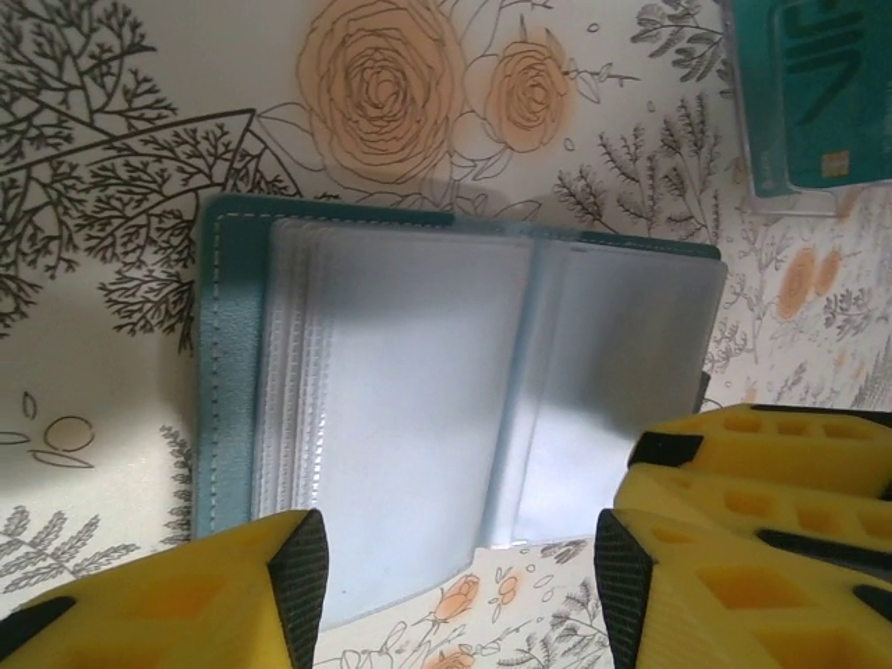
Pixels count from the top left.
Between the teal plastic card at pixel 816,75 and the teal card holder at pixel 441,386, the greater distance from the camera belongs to the teal plastic card.
